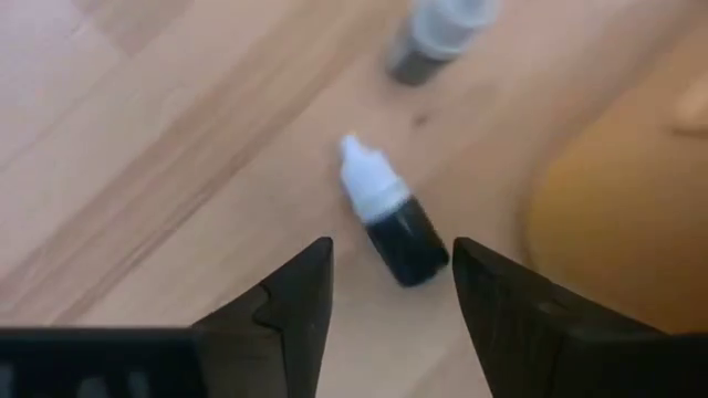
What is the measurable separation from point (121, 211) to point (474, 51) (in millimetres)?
128

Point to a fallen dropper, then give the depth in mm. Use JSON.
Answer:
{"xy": [389, 227], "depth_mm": 108}

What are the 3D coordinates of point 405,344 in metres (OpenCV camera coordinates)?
(0.018, 0.051, 0.125)

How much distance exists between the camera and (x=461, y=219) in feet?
0.419

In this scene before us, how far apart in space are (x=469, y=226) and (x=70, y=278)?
12.9cm

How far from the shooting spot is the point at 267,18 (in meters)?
0.115

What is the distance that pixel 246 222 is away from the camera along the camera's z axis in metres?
0.115

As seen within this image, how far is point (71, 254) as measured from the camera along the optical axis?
10.7 centimetres

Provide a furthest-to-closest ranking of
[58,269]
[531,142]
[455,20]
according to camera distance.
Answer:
[531,142] > [58,269] > [455,20]

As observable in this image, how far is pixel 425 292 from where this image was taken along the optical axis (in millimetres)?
126

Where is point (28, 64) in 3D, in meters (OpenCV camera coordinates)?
(-0.096, -0.039, 0.104)

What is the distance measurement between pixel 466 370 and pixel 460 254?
0.057m

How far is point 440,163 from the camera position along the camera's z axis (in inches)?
4.95

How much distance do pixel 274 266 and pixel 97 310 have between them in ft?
0.178

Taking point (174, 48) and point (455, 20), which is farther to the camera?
point (174, 48)

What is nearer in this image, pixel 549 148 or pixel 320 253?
pixel 320 253

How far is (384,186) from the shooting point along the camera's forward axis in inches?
4.15

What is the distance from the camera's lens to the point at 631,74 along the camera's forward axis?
0.452ft
